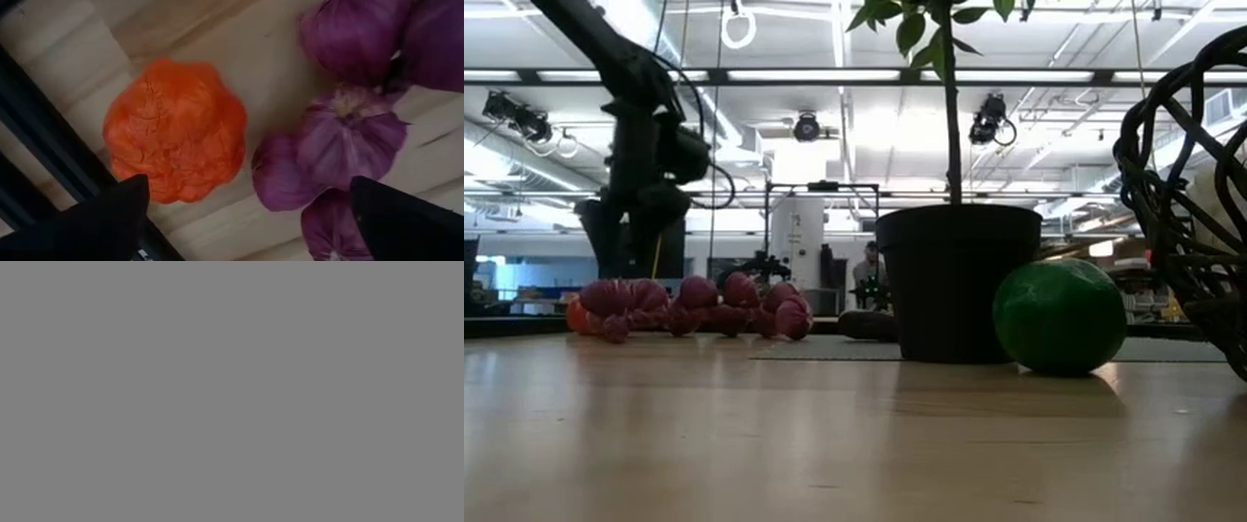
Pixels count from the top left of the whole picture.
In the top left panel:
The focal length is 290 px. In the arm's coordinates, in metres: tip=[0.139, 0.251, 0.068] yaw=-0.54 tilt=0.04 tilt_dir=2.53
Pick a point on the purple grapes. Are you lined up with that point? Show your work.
Purple grapes: at (362, 92)
Where the gripper would land: (250, 125)
Error right in the image ~ 0.052 m
Error up in the image ~ 0.029 m
Image right, in the arm's axes = (cos(yaw), sin(yaw)) = (cos(-0.54), sin(-0.54)) = (0.858, -0.514)
Image up, in the arm's axes = (-sin(yaw), cos(yaw)) = (0.514, 0.858)
Move = error right * image right + error up * image up = 0.052 * (0.858, -0.514) + 0.029 * (0.514, 0.858) = (0.060, -0.002) m
Goal = tip + move = (0.139, 0.251) + (0.060, -0.002) = (0.199, 0.249) m
Distance to move = sqrt(0.060**2 + (-0.002)**2) = 0.060 m
Lined up (within 0.02 m)? 0.060 >= 0.02, so no
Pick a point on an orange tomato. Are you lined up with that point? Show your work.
Orange tomato: at (175, 128)
Where the gripper would land: (250, 125)
Error right in the image ~ -0.036 m
Error up in the image ~ 0.016 m
Image right, in the arm's axes = (cos(yaw), sin(yaw)) = (cos(-0.54), sin(-0.54)) = (0.858, -0.514)
Image up, in the arm's axes = (-sin(yaw), cos(yaw)) = (0.514, 0.858)
Move = error right * image right + error up * image up = -0.036 * (0.858, -0.514) + 0.016 * (0.514, 0.858) = (-0.023, 0.032) m
Goal = tip + move = (0.139, 0.251) + (-0.023, 0.032) = (0.116, 0.283) m
Distance to move = sqrt((-0.023)**2 + 0.032**2) = 0.039 m
Lined up (within 0.02 m)? 0.039 >= 0.02, so no
